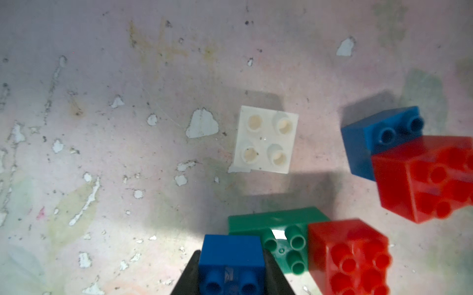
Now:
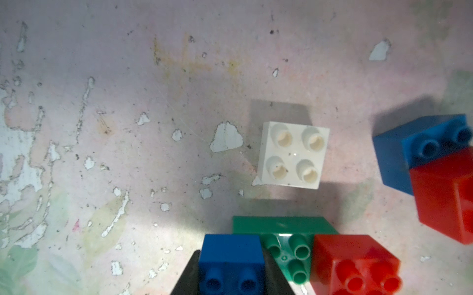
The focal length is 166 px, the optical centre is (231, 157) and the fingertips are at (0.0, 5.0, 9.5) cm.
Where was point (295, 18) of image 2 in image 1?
[269, 11]
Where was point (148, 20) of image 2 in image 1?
[125, 3]
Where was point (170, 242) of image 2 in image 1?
[143, 231]
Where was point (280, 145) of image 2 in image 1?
[251, 128]
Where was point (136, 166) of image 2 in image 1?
[108, 150]
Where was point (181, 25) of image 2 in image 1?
[158, 10]
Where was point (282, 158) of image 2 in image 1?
[253, 141]
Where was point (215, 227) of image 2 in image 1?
[190, 215]
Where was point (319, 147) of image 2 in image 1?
[288, 131]
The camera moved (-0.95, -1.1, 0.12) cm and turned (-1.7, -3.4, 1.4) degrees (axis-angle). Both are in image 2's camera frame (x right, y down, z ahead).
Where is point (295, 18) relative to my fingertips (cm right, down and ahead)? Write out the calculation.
Same point in image 1: (269, 11)
Lens distortion: small
With the camera's turn undone = (269, 11) rotated by (1.7, 3.4, -1.4) degrees = (277, -1)
Parallax in y = -1 − 18 = -19 px
Pixels from centre = -1 − 157 = -158 px
Depth = (focal length × move down − pixels from centre × move ahead) / parallax = (166 × (-1.1) − (-158) × 0.12) / (-19) = (-182.6 − (-18.96)) / (-19) = -163.64 / (-19) = 8.6 cm
Right of the camera ≈ 3.3 cm
Down from the camera ≈ -6.8 cm
Offset = (right, down, depth) − fingertips = (3.3, -6.8, 8.6) − (0.0, 5.0, 9.5) = (3.3, -11.8, -0.9) cm
Between the fingers? no
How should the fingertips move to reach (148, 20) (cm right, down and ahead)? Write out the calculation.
Same point in image 1: (125, 3)
Lens distortion: small
With the camera's turn undone = (125, 3) rotated by (1.7, 3.4, -1.4) degrees = (132, 2)
Parallax in y = 2 − 20 = -18 px
Pixels from centre = 2 − 157 = -155 px
Depth = (focal length × move down − pixels from centre × move ahead) / parallax = (166 × (-1.1) − (-155) × 0.12) / (-18) = (-182.6 − (-18.6)) / (-18) = -164 / (-18) = 9.1 cm
Right of the camera ≈ -4.5 cm
Down from the camera ≈ -7.1 cm
Offset = (right, down, depth) − fingertips = (-4.5, -7.1, 9.1) − (0.0, 5.0, 9.5) = (-4.5, -12.1, -0.4) cm
Between the fingers? no
